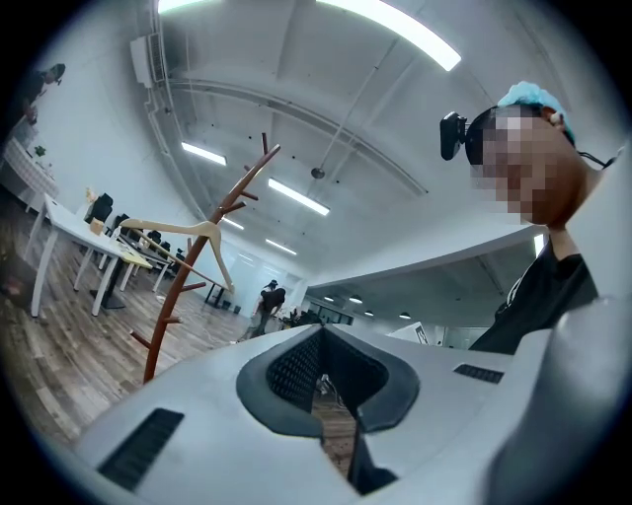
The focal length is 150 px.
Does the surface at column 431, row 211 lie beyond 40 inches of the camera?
Yes.
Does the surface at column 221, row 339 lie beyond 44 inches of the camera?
Yes.
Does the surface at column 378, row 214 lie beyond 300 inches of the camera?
No.
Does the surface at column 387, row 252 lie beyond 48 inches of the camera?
Yes.
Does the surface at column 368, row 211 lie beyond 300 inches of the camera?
No.
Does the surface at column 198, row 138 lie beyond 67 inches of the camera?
Yes.
